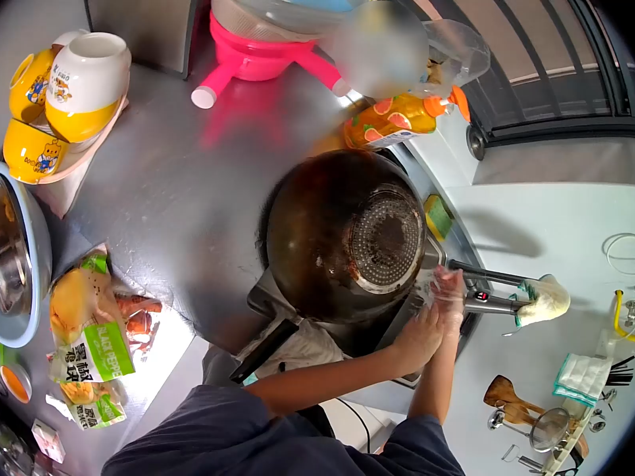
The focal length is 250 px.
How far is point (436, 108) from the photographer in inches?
12.30

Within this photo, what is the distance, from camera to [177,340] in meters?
0.383

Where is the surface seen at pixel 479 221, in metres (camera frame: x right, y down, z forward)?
(0.465, -0.046, 0.586)

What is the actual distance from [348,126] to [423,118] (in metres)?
0.160

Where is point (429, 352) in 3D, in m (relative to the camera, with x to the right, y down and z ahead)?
(0.186, 0.186, 0.337)

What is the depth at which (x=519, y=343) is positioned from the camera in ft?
1.601

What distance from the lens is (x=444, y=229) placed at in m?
0.612

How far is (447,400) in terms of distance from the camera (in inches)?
13.51

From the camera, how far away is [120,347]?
24.4 centimetres

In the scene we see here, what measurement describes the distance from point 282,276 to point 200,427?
26.6cm

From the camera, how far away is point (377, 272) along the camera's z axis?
37.7 cm

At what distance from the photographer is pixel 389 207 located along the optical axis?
1.250ft

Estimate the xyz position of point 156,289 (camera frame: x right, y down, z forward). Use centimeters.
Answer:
(-28.4, 9.2, 35.8)

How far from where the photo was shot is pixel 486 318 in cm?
70.1

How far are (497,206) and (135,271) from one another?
825mm

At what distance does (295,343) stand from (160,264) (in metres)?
0.315

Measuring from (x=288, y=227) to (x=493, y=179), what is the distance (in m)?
0.522
